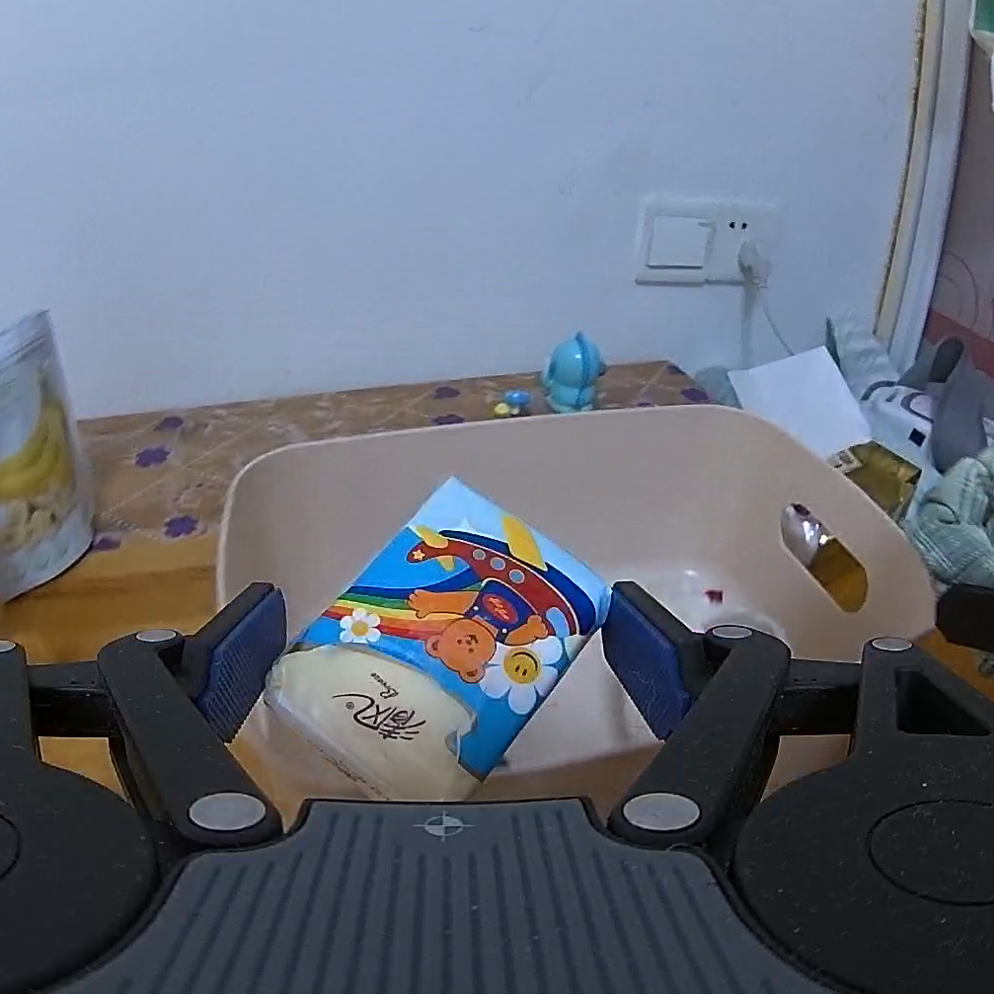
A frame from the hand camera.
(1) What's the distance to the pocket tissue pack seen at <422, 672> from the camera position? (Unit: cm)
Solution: 12.0
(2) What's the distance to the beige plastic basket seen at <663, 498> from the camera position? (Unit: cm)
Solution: 41.4
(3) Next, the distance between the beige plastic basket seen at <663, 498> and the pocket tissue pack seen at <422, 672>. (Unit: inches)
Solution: 12.7
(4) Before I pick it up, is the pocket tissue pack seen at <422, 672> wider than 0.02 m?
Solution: Yes.
